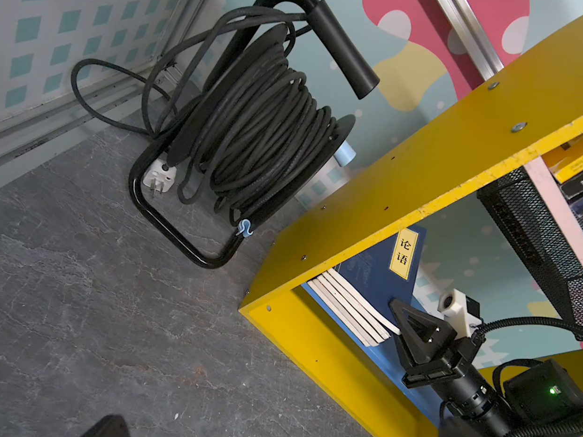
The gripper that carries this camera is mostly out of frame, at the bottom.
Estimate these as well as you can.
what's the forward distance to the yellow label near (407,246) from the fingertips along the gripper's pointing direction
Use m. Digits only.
0.380
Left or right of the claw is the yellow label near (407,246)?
right
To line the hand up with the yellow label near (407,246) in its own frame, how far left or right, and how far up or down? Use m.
0.200 to the right, 0.119 down
